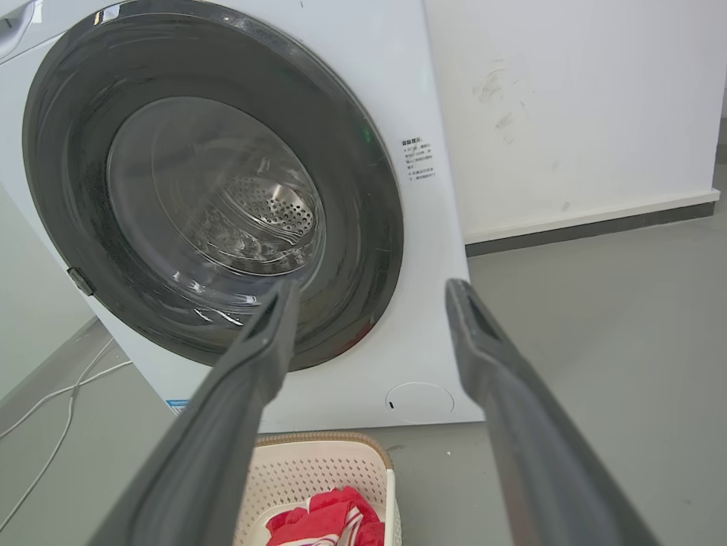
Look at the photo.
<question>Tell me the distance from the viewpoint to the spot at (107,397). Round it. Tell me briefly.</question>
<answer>1.06 meters from the camera.</answer>
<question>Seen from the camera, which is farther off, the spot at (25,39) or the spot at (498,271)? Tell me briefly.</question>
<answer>The spot at (498,271) is further.</answer>
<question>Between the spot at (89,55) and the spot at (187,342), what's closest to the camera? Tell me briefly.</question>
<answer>The spot at (89,55) is in front.</answer>
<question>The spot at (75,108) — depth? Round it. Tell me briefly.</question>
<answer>About 0.41 meters from the camera.</answer>
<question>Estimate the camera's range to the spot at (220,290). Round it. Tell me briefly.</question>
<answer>Its depth is about 0.60 meters.</answer>
